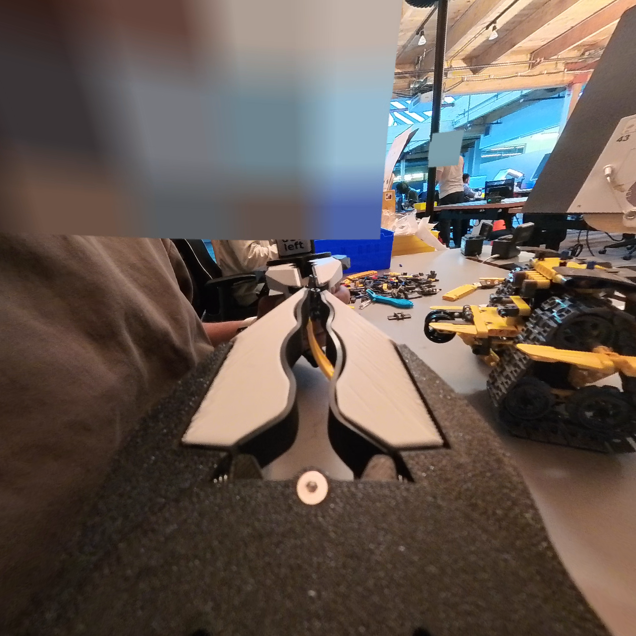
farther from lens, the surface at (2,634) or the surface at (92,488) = the surface at (92,488)
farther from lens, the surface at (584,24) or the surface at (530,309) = the surface at (584,24)
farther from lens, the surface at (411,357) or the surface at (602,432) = the surface at (602,432)
